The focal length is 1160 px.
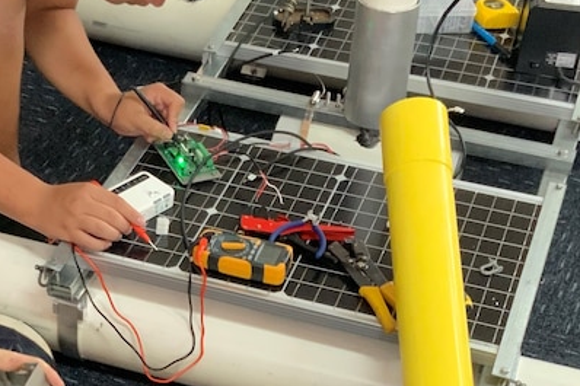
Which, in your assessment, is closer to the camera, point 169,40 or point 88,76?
point 88,76

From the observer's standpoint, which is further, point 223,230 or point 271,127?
point 271,127

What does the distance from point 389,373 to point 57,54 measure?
2.38 ft

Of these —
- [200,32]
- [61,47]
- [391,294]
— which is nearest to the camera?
[391,294]

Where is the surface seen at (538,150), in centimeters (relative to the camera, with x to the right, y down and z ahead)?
(37, -6, 180)

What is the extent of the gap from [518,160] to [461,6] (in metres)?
0.31

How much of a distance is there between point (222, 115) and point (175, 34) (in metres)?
0.20

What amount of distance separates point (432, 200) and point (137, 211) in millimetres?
399

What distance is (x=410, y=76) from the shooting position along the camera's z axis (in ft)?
6.13

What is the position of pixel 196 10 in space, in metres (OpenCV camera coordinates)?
(-0.17, -0.33, 2.09)

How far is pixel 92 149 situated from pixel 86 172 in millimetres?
63

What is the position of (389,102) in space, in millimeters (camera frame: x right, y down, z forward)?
(147, -135, 1749)

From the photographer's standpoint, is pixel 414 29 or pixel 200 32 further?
pixel 200 32

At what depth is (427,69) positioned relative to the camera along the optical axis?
1.90 metres

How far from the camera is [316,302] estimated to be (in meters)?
1.46

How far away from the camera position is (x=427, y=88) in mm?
1869

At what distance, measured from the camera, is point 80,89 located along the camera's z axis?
177cm

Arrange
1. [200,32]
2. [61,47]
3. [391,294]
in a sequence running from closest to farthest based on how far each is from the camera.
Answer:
[391,294], [61,47], [200,32]

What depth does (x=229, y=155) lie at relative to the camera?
66.7 inches

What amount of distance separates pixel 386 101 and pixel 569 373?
1.60 ft

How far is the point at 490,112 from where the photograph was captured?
1952 mm

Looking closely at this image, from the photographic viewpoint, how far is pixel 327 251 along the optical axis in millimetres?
1531

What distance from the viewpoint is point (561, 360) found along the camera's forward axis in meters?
1.66
